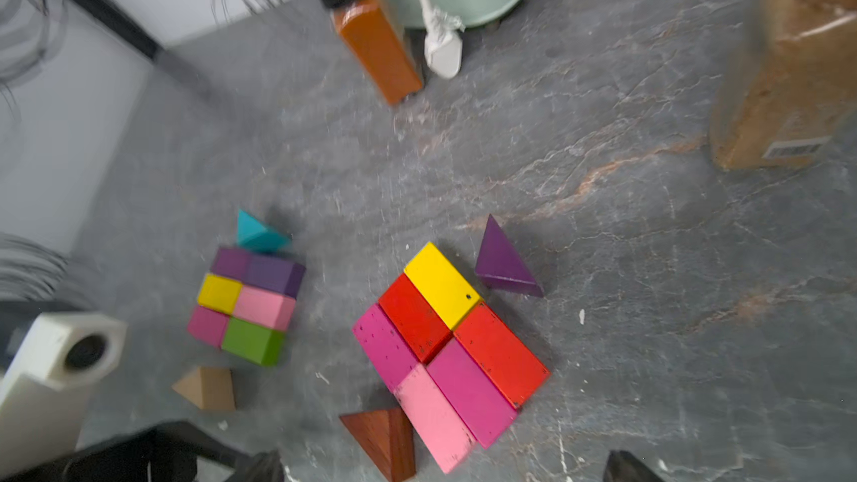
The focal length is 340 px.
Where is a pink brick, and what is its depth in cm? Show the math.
Location: (445, 435)
Edges: (415, 430), (451, 406)
Apparent span = sqrt((451 - 415)^2 + (430 - 406)^2) = 43 px
Real span ≈ 2.8 cm
Distance = focal length * real span / apparent span = 340 * 2.8 / 43 = 22.1 cm
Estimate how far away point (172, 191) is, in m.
0.47
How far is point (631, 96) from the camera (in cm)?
24.1
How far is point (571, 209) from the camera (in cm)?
23.6
